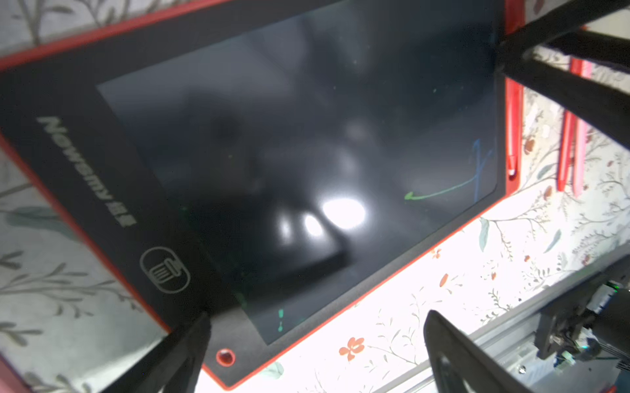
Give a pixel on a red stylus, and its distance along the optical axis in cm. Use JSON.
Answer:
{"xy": [513, 111], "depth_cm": 13.8}

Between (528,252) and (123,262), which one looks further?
(528,252)

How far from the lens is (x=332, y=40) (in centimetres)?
8.7

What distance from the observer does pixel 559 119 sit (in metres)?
0.162

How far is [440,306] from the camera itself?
0.167m

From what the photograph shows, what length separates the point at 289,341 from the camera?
117 millimetres

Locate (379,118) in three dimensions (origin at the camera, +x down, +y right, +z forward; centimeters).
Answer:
(-3.4, 3.0, 10.3)

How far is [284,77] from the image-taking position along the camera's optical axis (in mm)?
84

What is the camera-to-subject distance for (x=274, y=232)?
9.8 cm

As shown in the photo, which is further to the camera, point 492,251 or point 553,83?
point 492,251

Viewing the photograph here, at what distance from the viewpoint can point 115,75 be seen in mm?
67

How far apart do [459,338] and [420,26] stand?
4.73 inches

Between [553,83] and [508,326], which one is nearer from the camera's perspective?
[553,83]

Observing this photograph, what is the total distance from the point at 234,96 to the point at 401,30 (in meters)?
0.077

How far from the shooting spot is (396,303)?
147 millimetres

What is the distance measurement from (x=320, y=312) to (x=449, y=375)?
0.200 feet

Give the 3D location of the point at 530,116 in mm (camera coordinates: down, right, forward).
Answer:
(-51, 146, 149)

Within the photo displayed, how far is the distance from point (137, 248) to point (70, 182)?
27 mm
